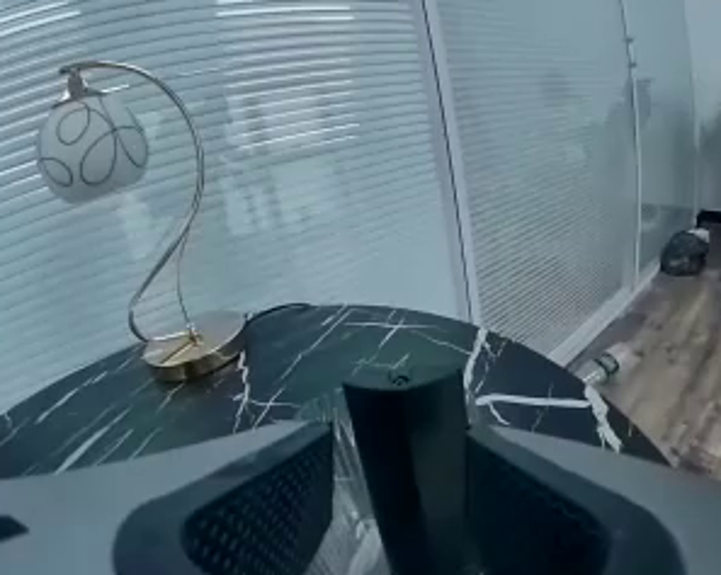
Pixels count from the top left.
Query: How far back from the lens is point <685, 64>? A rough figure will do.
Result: 134cm
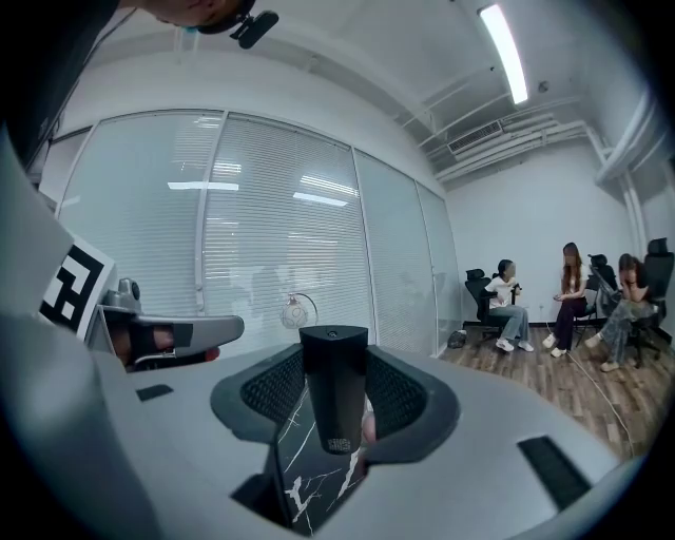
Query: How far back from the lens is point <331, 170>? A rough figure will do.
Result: 115cm
